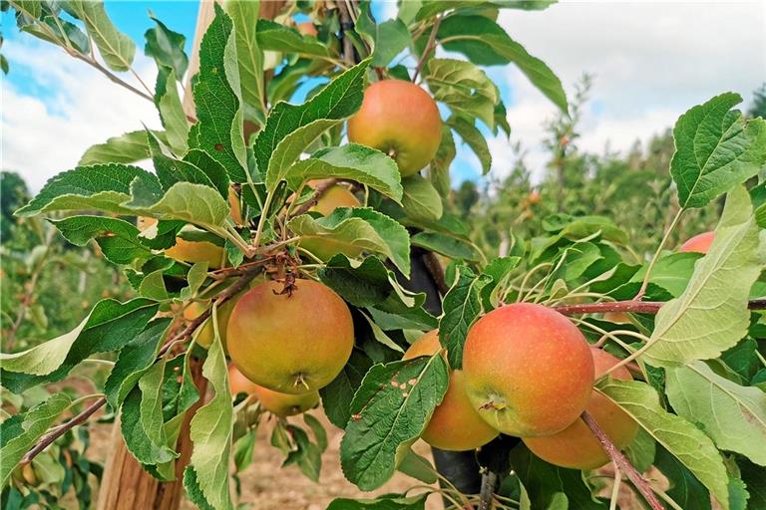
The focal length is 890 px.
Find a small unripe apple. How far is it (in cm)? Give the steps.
Pixel: (528, 370)
Endpoints: (489, 313), (567, 426)
Size in pixels = √((567 - 489)² + (426 - 313)²) = 137 px
True size ≈ 7.1 cm
Distance from the camera = focal length × true size / size in pixels = 890 × 7.1 / 137 = 46.1 cm
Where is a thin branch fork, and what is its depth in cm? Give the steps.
Pixel: (161, 353)
Endpoints: (21, 462), (260, 269)
Size in pixels = √((260 - 21)² + (462 - 269)²) = 307 px
True size ≈ 18.1 cm
Distance from the camera = focal length × true size / size in pixels = 890 × 18.1 / 307 = 52.5 cm
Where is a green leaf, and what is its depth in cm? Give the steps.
Pixel: (713, 293)
Endpoints: (675, 365), (751, 205)
Size in pixels = √((751 - 675)² + (365 - 205)²) = 177 px
True size ≈ 8.3 cm
Distance from the camera = focal length × true size / size in pixels = 890 × 8.3 / 177 = 41.7 cm
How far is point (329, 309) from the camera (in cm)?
50.4
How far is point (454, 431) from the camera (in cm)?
50.6
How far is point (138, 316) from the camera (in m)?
0.514
